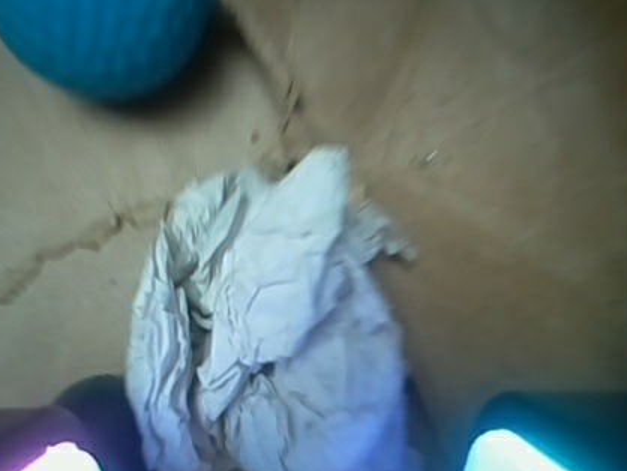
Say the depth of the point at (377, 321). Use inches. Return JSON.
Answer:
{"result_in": 2.9}
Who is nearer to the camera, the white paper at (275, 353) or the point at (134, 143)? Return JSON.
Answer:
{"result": "white paper at (275, 353)"}
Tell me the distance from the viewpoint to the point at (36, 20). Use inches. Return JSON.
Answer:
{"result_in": 2.9}
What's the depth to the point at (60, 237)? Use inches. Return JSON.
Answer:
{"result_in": 3.9}
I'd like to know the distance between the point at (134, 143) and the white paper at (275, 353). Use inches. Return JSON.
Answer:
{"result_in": 2.4}
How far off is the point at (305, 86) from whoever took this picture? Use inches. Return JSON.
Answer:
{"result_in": 4.1}
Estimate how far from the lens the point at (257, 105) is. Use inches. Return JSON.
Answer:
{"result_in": 4.3}
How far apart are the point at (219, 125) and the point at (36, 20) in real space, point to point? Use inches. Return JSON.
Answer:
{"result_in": 1.6}
